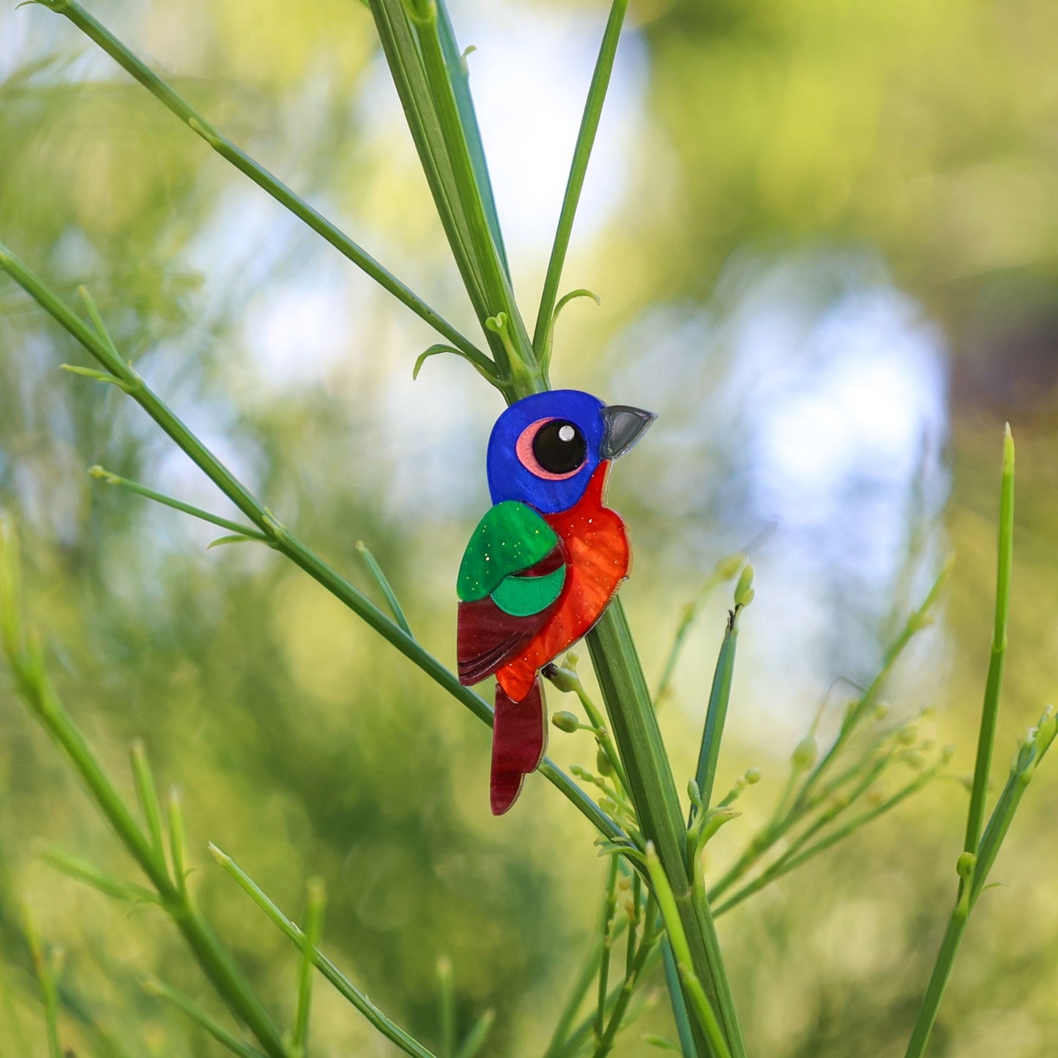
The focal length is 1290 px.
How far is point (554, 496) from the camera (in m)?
0.182
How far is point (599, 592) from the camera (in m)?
0.169
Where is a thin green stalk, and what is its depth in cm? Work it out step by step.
Pixel: (995, 658)
Edge pixels: (976, 851), (1007, 423)
Size in pixels = sqrt((1007 - 976)^2 + (851 - 423)^2) = 429 px
Physical size: about 5.0 cm
Depth = focal length * physical size / size in pixels = 1290 * 5.0 / 429 = 15.0 cm
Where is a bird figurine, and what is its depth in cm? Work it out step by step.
Pixel: (539, 561)
Edge pixels: (494, 812), (573, 389)
Size in pixels = sqrt((573 - 494)^2 + (812 - 389)^2) = 430 px
Physical size: about 5.9 cm
Depth = focal length * physical size / size in pixels = 1290 * 5.9 / 430 = 17.7 cm
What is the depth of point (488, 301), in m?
0.157
